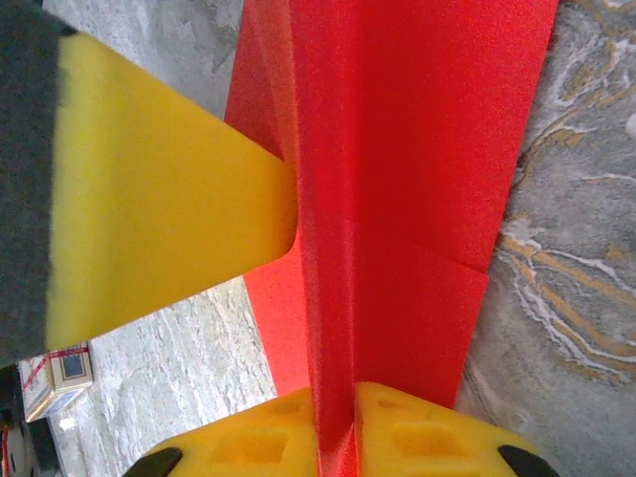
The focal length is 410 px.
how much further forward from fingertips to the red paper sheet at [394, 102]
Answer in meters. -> Around 0.019m to go.
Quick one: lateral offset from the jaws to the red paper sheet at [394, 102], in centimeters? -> My estimate is 1.1cm to the right.
